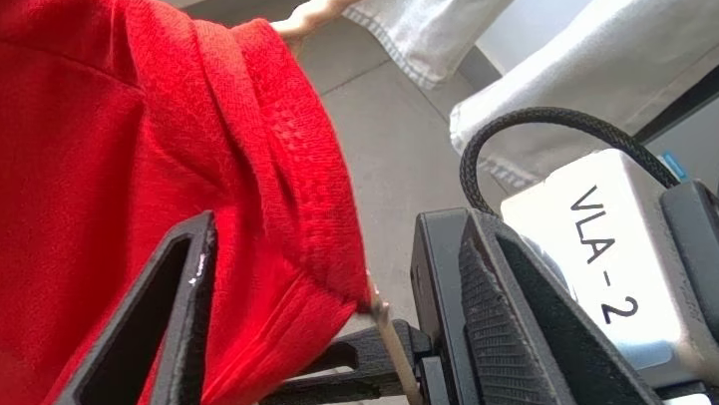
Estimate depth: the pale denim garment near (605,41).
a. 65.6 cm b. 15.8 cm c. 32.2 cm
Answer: a.
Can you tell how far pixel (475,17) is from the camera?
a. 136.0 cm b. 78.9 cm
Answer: b.
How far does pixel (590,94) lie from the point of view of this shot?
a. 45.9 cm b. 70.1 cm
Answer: b.
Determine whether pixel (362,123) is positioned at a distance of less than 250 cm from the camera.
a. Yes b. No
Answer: a.
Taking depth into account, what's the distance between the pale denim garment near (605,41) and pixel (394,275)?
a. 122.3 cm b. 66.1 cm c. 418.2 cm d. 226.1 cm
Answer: b.
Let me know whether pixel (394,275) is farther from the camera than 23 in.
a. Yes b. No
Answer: a.
